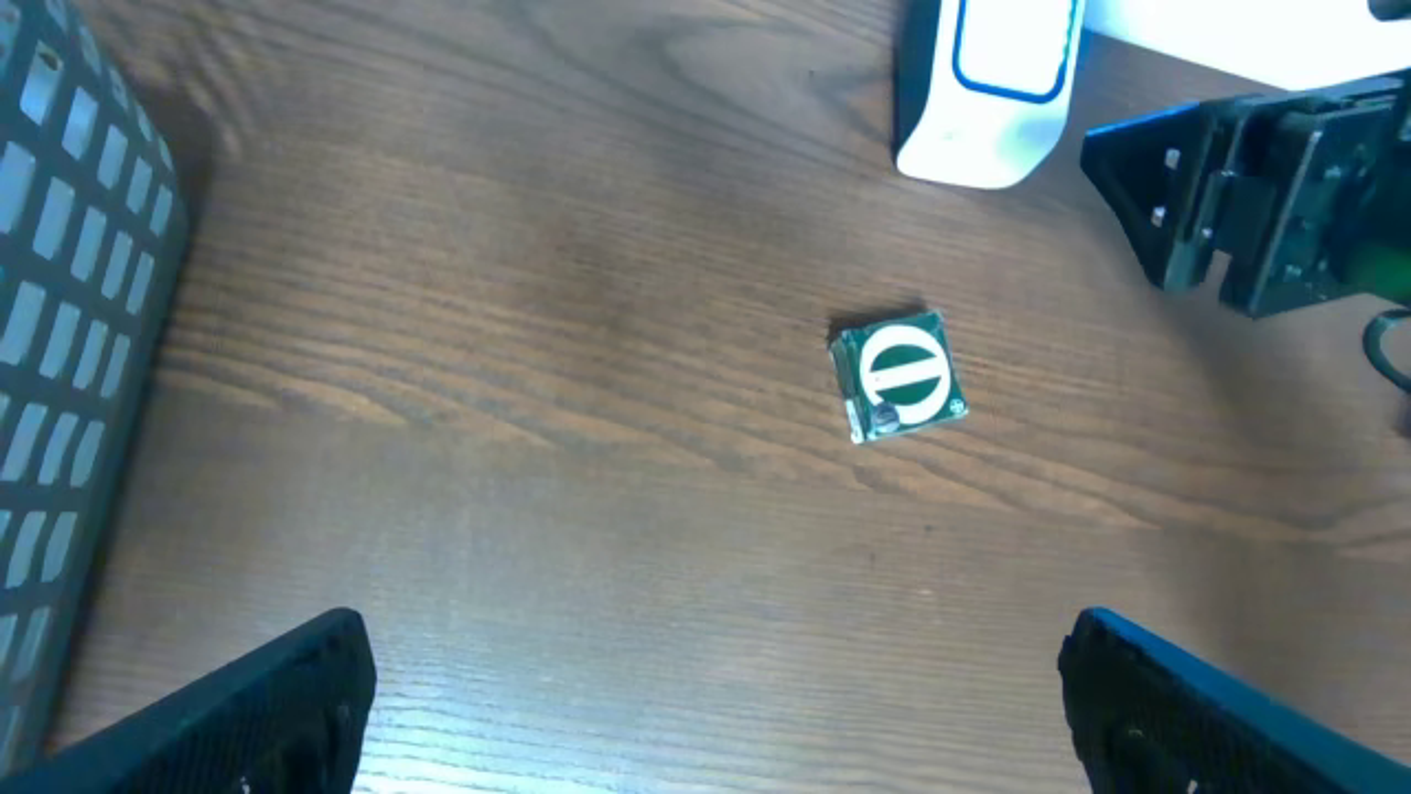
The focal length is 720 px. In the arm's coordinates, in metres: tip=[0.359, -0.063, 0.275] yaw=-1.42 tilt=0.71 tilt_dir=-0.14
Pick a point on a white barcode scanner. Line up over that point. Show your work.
White barcode scanner: pixel (986, 54)
Going straight down, the gripper lands at: (571, 581)
Gap right in the image ≈ 0.208 m
Gap up in the image ≈ 0.290 m
Image right, in the arm's axes = (cos(yaw), sin(yaw)) = (cos(-1.42), sin(-1.42)) = (0.150, -0.989)
Image up, in the arm's axes = (-sin(yaw), cos(yaw)) = (0.989, 0.150)
Move = gap right * image right + gap up * image up = 0.208 * (0.150, -0.989) + 0.290 * (0.989, 0.150) = (0.318, -0.162) m
New position = tip + move = (0.359, -0.063) + (0.318, -0.162) = (0.677, -0.225) m
Distance to move = sqrt(0.318^2 + (-0.162)^2) = 0.357 m
Lined up before moving (within 0.02 m)? 0.357 >= 0.02, so no
